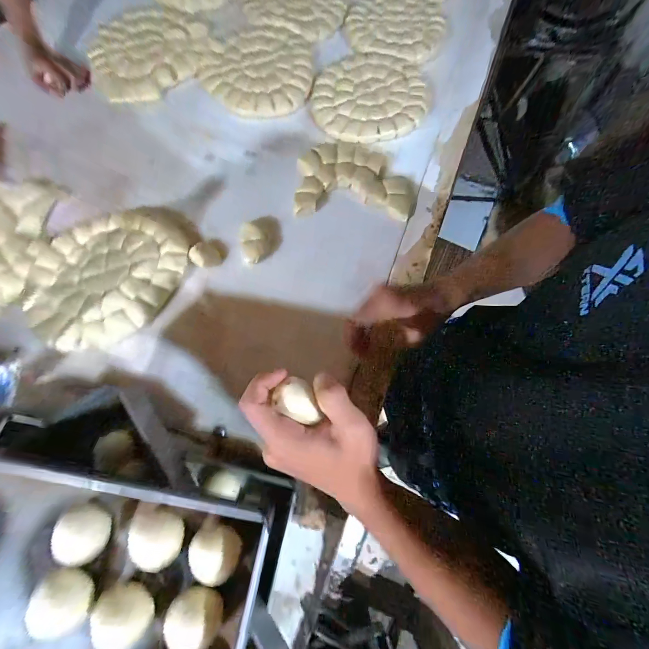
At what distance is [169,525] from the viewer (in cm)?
33.5

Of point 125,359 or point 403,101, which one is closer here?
point 125,359

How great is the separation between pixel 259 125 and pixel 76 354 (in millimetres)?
595

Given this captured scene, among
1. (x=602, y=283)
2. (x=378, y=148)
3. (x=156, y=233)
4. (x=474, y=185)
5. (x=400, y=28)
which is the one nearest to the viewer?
(x=602, y=283)

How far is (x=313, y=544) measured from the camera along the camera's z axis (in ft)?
1.51

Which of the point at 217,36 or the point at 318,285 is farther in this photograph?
the point at 217,36

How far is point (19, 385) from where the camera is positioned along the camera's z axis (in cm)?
52.6

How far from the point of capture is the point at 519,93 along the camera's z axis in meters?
1.36

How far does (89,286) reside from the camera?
0.55 m

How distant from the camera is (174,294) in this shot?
567mm

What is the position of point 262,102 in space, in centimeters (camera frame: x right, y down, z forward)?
(-14.0, -50.6, 68.8)

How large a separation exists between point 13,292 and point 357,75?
33.15 inches

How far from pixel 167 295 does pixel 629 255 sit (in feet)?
1.99

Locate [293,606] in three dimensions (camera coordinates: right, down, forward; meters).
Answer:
(-0.042, 0.391, 0.440)

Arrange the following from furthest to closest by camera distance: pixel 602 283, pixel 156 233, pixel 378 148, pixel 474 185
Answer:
pixel 474 185 → pixel 378 148 → pixel 156 233 → pixel 602 283

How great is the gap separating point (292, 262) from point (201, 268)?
6.71 inches

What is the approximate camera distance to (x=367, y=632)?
107.5 cm

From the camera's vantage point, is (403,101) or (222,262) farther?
(403,101)

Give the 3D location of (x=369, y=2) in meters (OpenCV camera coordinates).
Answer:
(0.120, -0.841, 0.770)

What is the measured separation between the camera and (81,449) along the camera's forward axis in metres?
0.39

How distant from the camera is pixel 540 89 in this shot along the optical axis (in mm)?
1482

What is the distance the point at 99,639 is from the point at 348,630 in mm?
1121

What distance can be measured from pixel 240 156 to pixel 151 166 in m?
0.21
